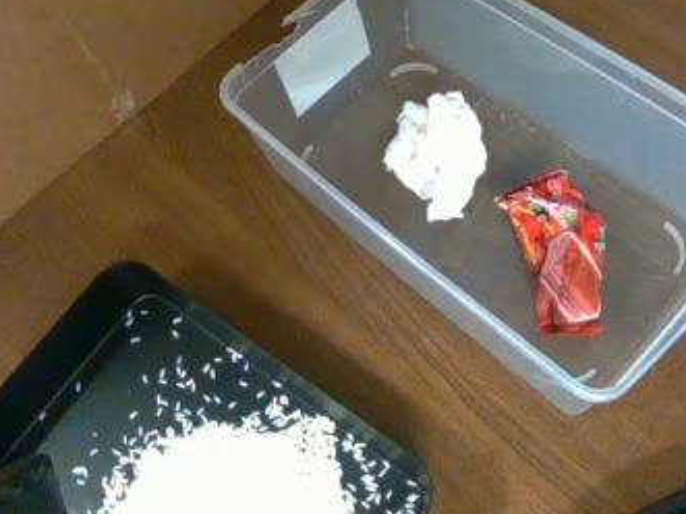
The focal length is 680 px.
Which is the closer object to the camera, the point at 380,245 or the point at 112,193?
the point at 380,245

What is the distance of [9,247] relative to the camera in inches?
21.45

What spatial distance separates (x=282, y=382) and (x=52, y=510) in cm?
35.4

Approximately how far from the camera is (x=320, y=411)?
1.431 feet

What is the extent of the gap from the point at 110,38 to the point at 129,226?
14.3cm

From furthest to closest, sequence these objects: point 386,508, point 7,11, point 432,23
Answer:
point 432,23
point 7,11
point 386,508

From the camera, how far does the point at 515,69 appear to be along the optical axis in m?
0.48

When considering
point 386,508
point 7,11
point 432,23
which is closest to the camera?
point 386,508

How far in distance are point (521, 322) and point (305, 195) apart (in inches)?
7.37

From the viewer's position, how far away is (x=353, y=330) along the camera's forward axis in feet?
1.52

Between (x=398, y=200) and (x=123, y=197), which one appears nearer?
(x=398, y=200)

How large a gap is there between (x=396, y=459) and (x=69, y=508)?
0.21m

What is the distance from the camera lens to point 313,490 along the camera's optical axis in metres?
0.42

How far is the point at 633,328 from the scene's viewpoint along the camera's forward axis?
426 millimetres

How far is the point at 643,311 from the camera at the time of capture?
1.410 ft

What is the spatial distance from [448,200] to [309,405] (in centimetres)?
17.1

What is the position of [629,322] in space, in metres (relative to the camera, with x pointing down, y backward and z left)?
(0.043, -0.429, -0.188)

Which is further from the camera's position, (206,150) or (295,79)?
(206,150)

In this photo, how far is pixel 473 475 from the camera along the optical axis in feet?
1.34

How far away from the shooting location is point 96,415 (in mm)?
465

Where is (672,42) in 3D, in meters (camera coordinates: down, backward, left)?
(-0.173, -0.519, -0.266)

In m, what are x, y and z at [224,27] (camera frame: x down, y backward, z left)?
(-0.199, -0.592, 0.101)

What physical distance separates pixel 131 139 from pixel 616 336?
40.9 centimetres
